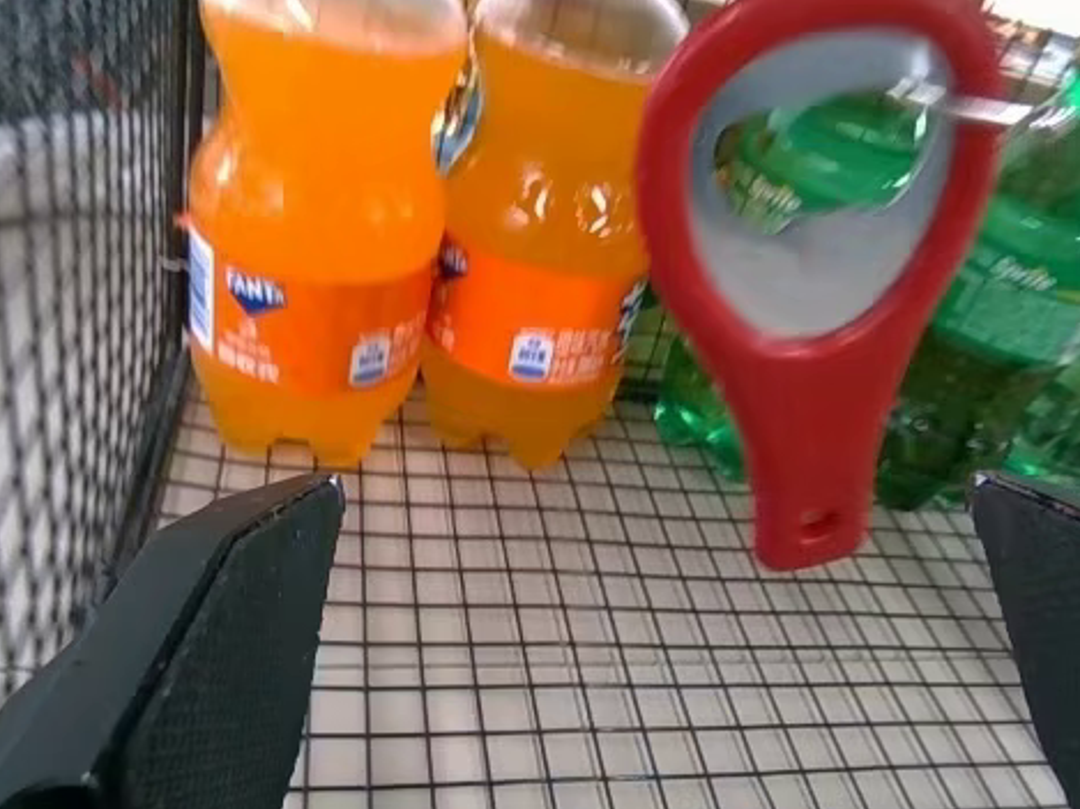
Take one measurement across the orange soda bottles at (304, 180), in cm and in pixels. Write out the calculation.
Real span ~ 6.0 cm
Endpoints: (191, 175), (440, 188)
Apparent span = sqrt((440 - 191)**2 + (188 - 175)**2) = 249 px
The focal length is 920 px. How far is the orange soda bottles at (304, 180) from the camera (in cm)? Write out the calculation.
Distance from the camera = focal length * real span / apparent span = 920 * 6.0 / 249 = 22.2 cm
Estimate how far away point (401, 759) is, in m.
0.195
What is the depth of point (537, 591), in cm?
25.0
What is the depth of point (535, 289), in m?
0.247
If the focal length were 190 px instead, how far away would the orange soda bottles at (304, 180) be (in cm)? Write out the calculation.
Distance from the camera = focal length * real span / apparent span = 190 * 6.0 / 249 = 4.6 cm
